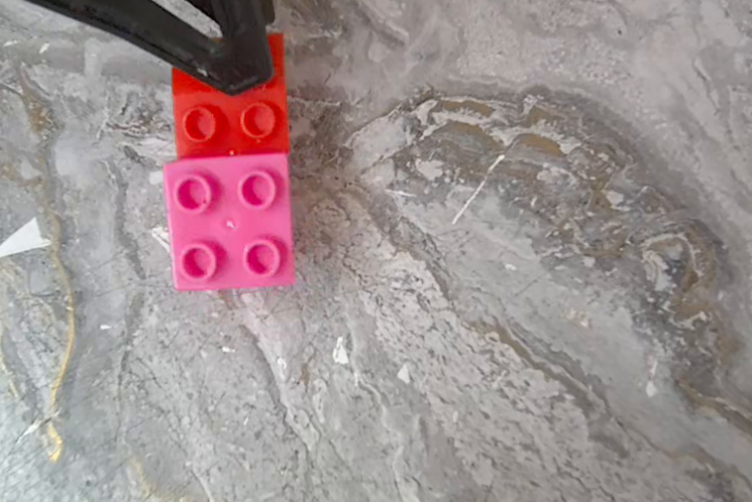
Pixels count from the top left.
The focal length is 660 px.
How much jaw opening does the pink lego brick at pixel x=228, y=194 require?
3.1 centimeters
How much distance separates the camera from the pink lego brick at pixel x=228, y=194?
17.1 centimeters
